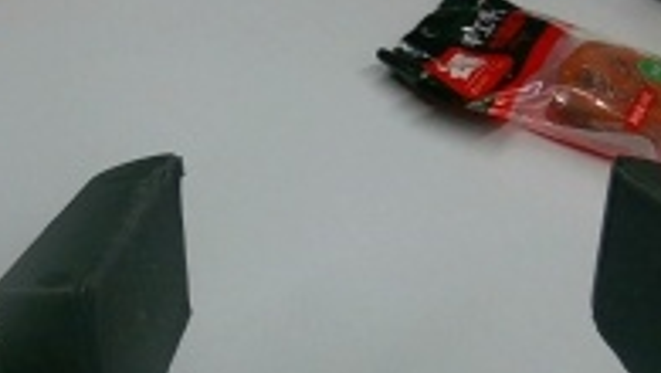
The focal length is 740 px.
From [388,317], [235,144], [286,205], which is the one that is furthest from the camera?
[235,144]

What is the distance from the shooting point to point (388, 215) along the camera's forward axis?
0.931 feet

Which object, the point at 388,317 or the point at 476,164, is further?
the point at 476,164

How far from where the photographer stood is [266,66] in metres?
0.349

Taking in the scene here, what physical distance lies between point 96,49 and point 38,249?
288 millimetres

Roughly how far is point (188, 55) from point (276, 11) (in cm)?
5.8

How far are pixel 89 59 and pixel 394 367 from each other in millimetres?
205

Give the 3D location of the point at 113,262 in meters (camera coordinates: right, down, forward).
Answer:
(-0.023, 0.008, 0.078)

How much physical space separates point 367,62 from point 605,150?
0.117m

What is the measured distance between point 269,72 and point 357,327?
0.146 meters

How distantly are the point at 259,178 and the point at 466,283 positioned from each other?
0.300 feet

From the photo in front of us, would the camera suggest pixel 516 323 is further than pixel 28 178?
No

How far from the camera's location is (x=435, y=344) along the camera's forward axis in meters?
0.243

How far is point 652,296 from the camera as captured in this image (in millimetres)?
92

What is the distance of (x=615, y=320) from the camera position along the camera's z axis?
100mm

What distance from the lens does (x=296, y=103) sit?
331 mm

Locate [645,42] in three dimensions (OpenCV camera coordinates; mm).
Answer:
(167, -76, 390)

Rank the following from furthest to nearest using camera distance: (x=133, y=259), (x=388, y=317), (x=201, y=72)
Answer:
(x=201, y=72) → (x=388, y=317) → (x=133, y=259)

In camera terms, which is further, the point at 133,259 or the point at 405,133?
the point at 405,133

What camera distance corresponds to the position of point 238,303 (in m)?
0.249

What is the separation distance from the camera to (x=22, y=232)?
26.5 centimetres

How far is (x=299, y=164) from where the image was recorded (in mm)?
301

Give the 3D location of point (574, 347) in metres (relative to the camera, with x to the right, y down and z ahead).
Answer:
(0.083, 0.055, 0.245)
